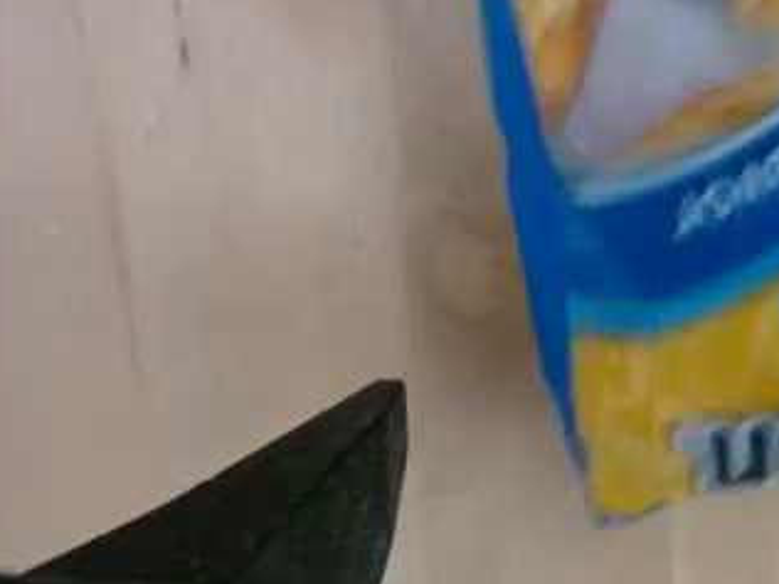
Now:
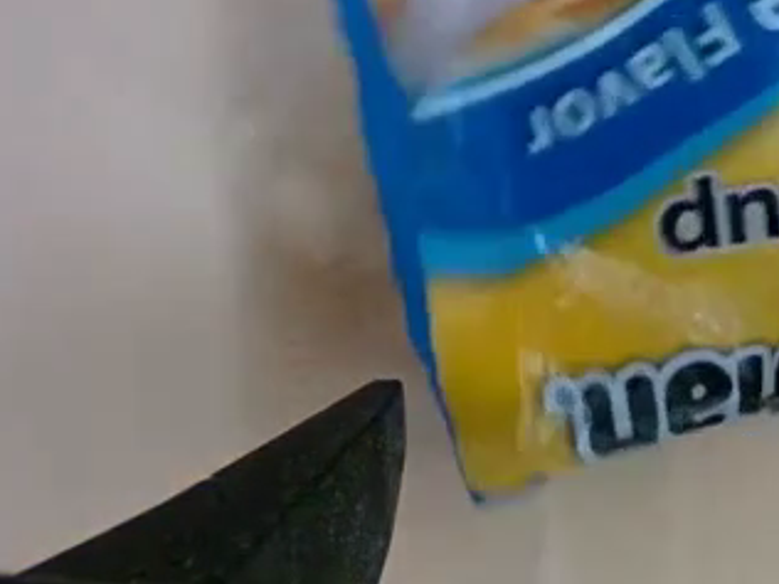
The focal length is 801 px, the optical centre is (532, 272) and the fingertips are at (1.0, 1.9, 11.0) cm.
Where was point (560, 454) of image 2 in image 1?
[684, 486]
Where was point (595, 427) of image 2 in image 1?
[719, 464]
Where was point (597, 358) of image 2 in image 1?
[725, 407]
